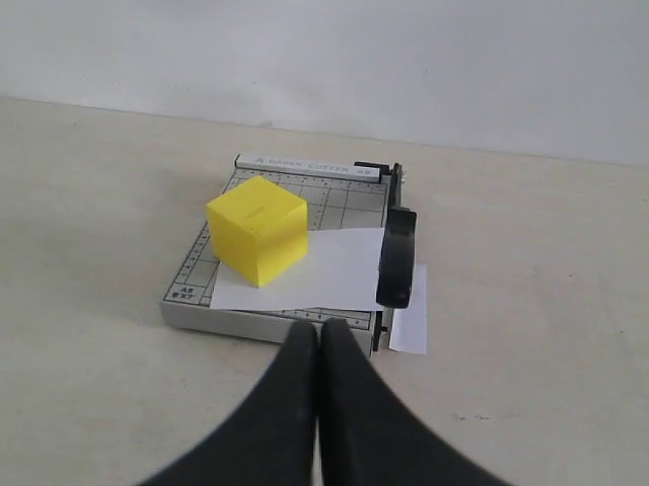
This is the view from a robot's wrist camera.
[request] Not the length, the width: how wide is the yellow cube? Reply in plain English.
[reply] It measures about 9.3 centimeters.
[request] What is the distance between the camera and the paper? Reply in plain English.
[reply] Estimated at 44.5 centimeters.
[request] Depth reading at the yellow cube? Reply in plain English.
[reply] That's 39.4 centimeters.
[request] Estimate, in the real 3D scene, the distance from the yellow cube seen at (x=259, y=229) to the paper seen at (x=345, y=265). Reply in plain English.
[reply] My estimate is 9.4 centimeters.
